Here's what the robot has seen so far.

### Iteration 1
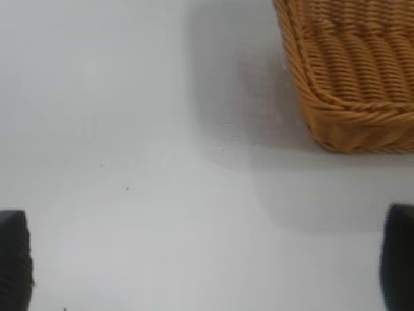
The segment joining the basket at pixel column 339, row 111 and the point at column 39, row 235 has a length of 0.219m.
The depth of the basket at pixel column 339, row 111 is 0.370m.

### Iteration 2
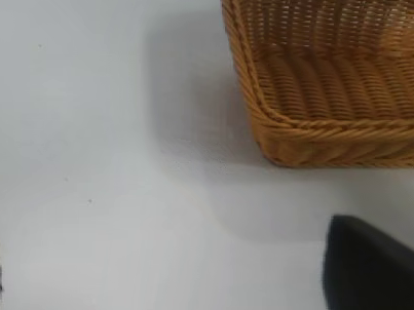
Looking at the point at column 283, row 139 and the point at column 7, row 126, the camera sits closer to the point at column 283, row 139.
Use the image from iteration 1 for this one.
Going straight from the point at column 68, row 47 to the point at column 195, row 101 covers 0.124m.
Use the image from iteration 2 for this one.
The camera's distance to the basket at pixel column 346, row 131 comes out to 0.373m.
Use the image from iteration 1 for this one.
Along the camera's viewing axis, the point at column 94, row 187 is 0.422m out.
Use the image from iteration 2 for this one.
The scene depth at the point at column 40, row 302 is 0.362m.
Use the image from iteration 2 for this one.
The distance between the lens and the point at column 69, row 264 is 0.382m.
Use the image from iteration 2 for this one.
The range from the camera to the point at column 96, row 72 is 0.503m.
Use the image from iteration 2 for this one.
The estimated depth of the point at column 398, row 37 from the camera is 0.537m.
